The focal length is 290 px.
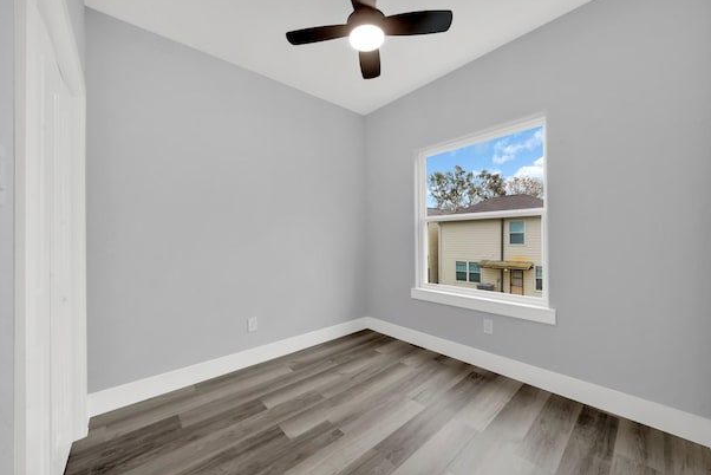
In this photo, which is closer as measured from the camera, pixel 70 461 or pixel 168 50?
pixel 70 461

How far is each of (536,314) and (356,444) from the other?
162 cm

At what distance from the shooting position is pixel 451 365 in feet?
8.74

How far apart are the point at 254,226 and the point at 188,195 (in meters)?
0.60

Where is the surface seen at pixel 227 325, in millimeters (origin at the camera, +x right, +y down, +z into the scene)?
(-1130, 778, 2603)

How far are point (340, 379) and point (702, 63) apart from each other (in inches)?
123

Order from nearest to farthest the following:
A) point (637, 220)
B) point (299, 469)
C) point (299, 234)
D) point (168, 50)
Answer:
point (299, 469) < point (637, 220) < point (168, 50) < point (299, 234)

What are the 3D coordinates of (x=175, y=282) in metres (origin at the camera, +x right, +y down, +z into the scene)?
(-1.43, 0.36, 2.35)

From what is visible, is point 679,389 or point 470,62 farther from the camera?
point 470,62

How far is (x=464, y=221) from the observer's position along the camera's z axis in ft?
9.69

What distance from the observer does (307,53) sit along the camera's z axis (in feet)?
8.30

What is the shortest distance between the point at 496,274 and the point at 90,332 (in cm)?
316

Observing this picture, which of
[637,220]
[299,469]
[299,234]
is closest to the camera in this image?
[299,469]

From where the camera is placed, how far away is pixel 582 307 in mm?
2034

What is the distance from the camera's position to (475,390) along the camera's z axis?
2.24 meters

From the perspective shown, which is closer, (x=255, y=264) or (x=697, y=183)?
(x=697, y=183)

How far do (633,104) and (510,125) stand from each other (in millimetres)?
790

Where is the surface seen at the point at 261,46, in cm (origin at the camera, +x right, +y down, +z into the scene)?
(-78, -159, 246)

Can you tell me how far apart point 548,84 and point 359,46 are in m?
1.48

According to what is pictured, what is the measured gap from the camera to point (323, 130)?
334 cm

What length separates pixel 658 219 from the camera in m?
1.74

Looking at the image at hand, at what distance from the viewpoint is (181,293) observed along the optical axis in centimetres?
238

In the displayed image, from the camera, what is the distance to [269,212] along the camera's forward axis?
2.89 m
